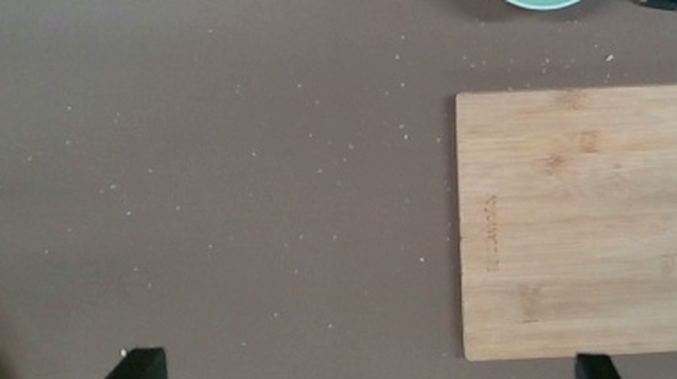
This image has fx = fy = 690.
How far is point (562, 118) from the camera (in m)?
0.575
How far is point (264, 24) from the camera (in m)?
0.576
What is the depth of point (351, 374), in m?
0.624
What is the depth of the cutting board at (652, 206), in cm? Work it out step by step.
True size ~ 23.4 cm
Opposite edges: (648, 87), (658, 350)
Size in pixels = sqrt((658 - 648)**2 + (350 - 87)**2) = 263 px
Distance = focal length * true size / size in pixels = 690 * 23.4 / 263 = 61.4 cm
